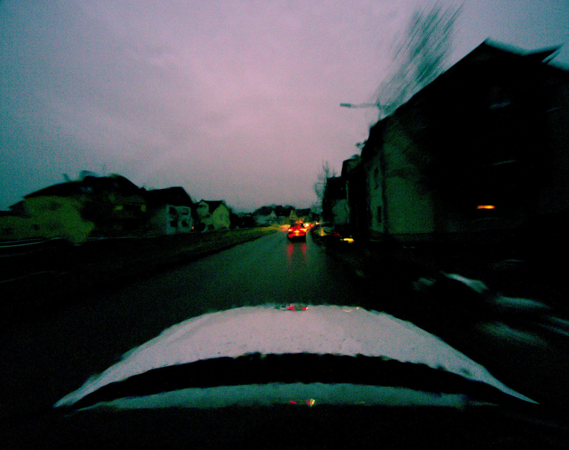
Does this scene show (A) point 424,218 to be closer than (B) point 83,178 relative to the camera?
Yes

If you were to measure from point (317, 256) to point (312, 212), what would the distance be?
34225 millimetres

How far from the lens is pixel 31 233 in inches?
1205

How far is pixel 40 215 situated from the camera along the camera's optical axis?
30204mm

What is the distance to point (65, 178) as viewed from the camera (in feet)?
107

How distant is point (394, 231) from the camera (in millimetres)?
12742

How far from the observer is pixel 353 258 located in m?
8.95

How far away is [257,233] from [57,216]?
91.8ft

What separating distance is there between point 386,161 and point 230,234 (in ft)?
50.8

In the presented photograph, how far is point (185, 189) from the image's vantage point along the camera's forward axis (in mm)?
45970

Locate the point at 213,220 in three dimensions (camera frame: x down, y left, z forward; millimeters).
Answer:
(-879, 20523, 57955)

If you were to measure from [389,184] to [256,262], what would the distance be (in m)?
9.28

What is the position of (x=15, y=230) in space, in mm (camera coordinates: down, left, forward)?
(1012, 40290, 31479)

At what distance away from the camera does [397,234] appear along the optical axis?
12.7 meters

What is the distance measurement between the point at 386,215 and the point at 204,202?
54.1 meters

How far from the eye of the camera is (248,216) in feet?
203

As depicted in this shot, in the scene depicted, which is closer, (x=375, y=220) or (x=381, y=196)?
(x=381, y=196)

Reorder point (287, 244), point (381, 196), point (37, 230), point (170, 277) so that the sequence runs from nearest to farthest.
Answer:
1. point (170, 277)
2. point (381, 196)
3. point (287, 244)
4. point (37, 230)

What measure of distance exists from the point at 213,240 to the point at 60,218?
30.4 meters

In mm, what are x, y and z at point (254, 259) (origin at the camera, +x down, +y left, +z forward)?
(1551, 1485, 9414)

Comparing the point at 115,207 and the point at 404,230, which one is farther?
the point at 115,207

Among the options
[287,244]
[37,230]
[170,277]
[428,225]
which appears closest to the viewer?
[170,277]

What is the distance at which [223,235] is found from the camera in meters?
16.6
